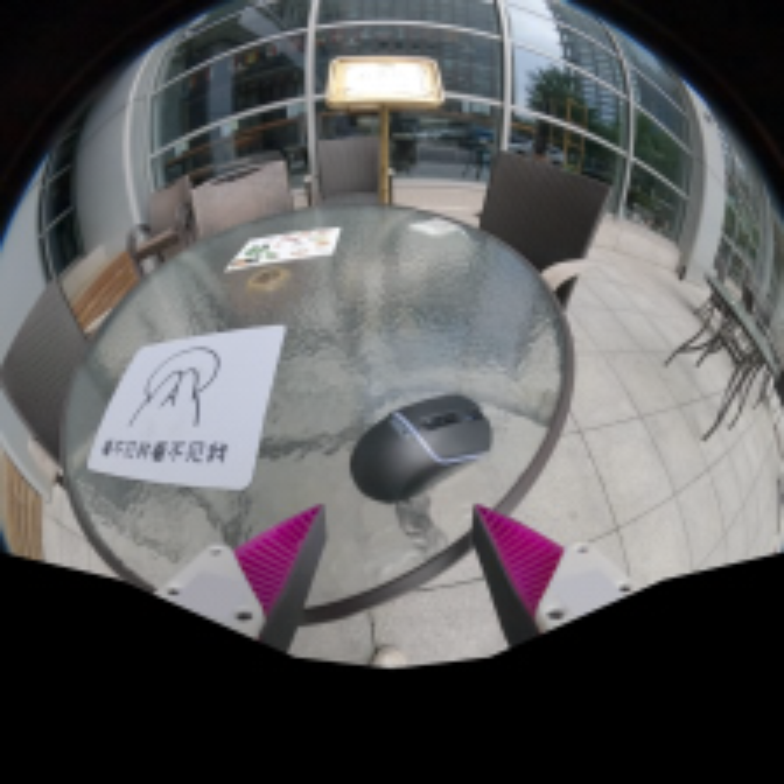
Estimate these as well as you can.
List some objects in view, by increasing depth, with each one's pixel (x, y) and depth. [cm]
black computer mouse: [418, 446], 21.1 cm
white paper: [190, 411], 27.2 cm
dark metal table: [411, 306], 38.3 cm
white paper: [253, 253], 53.0 cm
white paper: [435, 229], 58.1 cm
brown wicker chair: [551, 215], 89.0 cm
brown wicker chair: [253, 190], 111.3 cm
brown wicker chair: [348, 169], 199.0 cm
brown wicker chair: [166, 229], 200.4 cm

